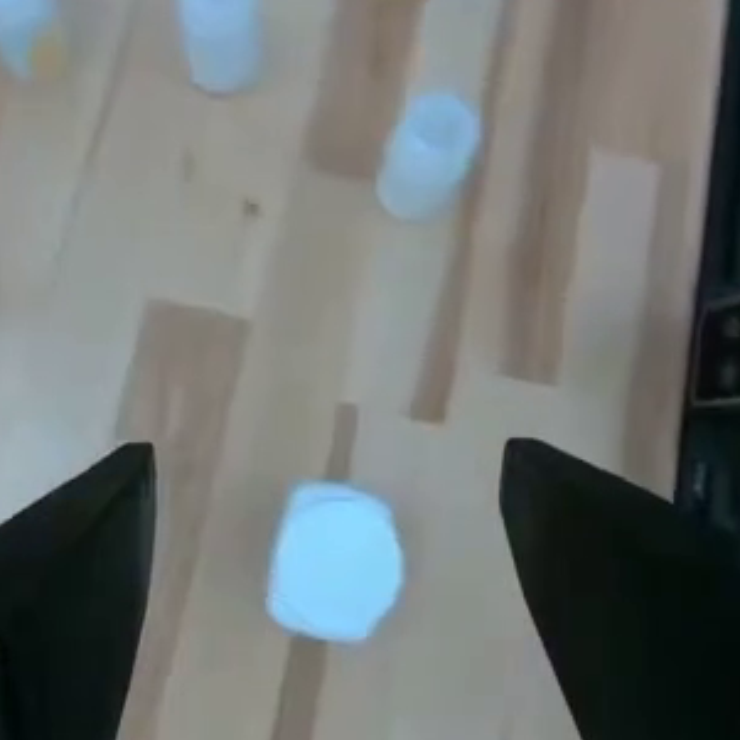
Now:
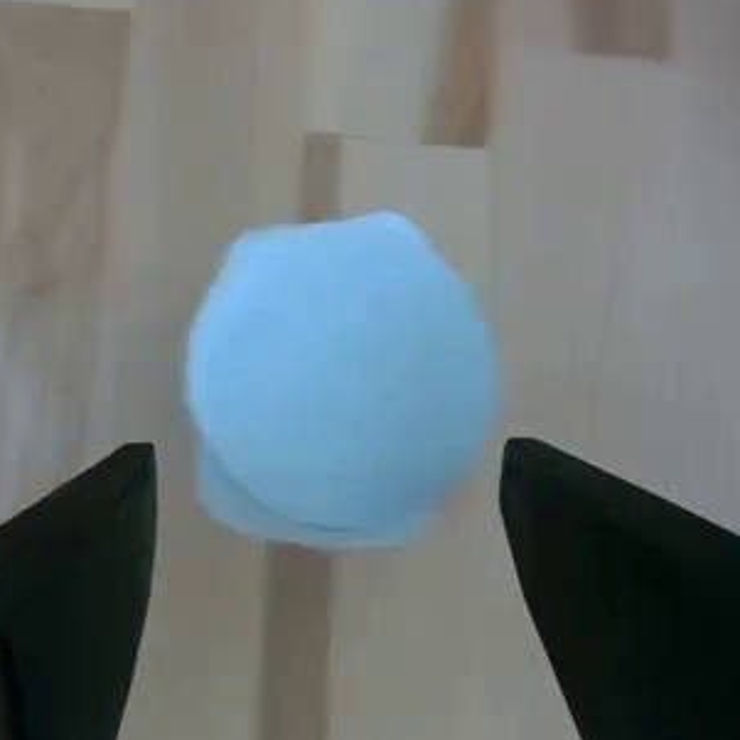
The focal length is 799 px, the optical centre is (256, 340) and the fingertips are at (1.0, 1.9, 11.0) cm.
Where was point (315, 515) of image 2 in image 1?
[322, 623]
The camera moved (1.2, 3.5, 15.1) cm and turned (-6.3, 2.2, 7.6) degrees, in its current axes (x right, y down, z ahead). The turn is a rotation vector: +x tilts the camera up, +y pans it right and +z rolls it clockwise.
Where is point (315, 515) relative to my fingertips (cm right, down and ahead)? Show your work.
Same point in image 1: (322, 623)
Lens distortion: small
With the camera's turn undone = (322, 623) rotated by (6.3, -2.2, -7.6) degrees = (320, 518)
Parallax in x = 320 - 315 = 5 px, too small to triangulate
Estimated depth ~ 10.3 cm
Right of the camera = (x - centre x) * depth / focal length = (315 - 256) * 10.3 / 799 = 0.8 cm
Down from the camera = (y - centre y) * depth / focal length = (515 - 340) * 10.3 / 799 = 2.3 cm
From the fingertips = (right, down, depth) - fingertips = (0.8, 2.3, 10.3) - (1.0, 1.9, 11.0) = (-0.2, 0.4, -0.7) cm
Would closing now pinch that exact spot? yes
